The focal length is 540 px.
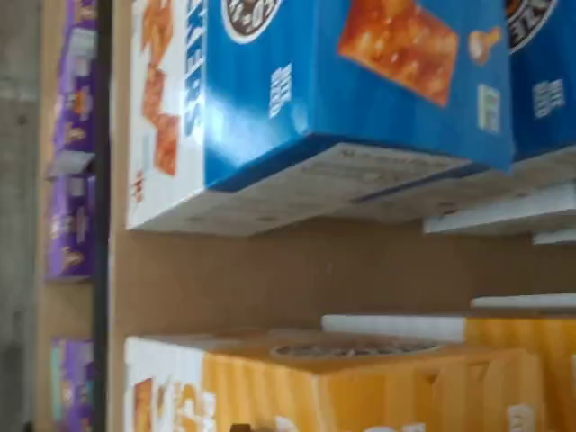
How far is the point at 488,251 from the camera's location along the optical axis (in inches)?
18.01

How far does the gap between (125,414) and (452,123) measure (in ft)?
0.760

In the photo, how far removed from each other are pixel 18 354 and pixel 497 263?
80.5cm

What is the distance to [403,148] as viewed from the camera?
0.479ft

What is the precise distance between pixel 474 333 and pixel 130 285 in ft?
0.619

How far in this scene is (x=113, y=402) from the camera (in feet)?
0.974

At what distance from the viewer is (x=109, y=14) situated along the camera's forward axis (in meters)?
0.366

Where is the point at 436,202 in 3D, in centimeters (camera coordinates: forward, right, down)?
(33.1, 8.6, -1.4)

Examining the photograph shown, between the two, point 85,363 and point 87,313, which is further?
point 87,313

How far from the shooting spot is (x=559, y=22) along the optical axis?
0.687 feet

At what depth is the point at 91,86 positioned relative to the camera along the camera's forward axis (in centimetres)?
76.4

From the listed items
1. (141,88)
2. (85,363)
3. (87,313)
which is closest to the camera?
(141,88)

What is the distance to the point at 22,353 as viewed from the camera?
3.023ft

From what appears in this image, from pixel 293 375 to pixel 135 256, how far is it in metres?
0.204

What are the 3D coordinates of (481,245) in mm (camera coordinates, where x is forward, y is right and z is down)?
(454, 155, 16)

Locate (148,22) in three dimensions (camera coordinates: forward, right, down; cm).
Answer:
(29.3, -7.9, -10.9)

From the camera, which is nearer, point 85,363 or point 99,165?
point 99,165

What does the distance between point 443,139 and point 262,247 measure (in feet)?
0.728

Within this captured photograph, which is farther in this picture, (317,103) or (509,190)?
(509,190)

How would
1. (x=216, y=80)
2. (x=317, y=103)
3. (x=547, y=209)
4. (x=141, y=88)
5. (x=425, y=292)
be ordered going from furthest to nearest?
(x=425, y=292)
(x=547, y=209)
(x=141, y=88)
(x=216, y=80)
(x=317, y=103)

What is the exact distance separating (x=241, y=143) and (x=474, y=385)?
0.326 feet

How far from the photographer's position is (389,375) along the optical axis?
0.137 meters

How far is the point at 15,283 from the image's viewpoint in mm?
930
